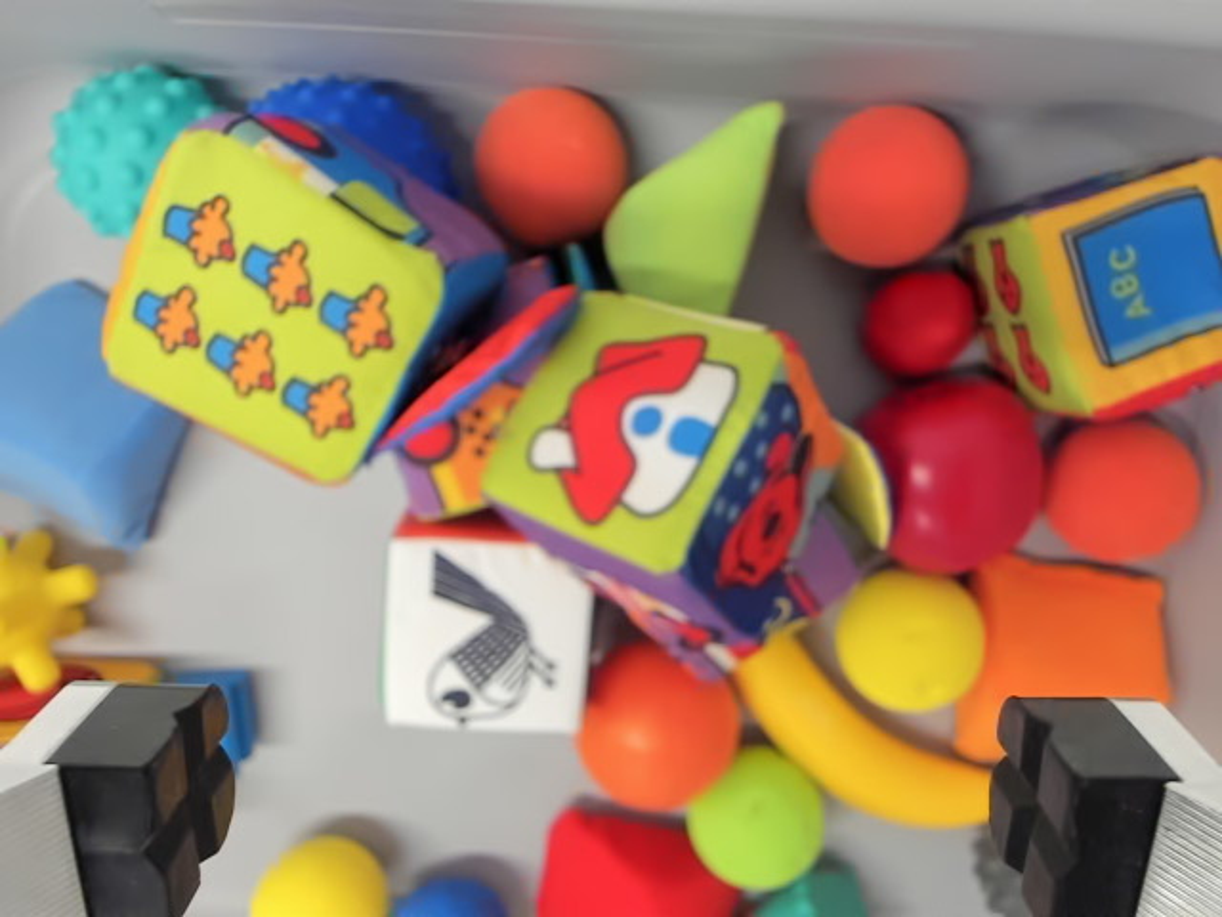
Q: Ignore everything else; how wide is the green ball at (758,818)? Roughly is fine.
A: ~56mm
Q: How wide should I open the fingers to get around the yellow ball at (911,640)? Roughly is fine.
A: ~60mm
Q: Please tell me the depth of the bird block at (487,640) as seen from the camera. Roughly is fine.
A: ~369mm
Q: Which of these two is further from the camera: the ABC cube at (1108,287), the bin?
A: the bin
Q: Pick the nearer of the yellow ball at (911,640) and the duck cube at (268,306).
A: the duck cube
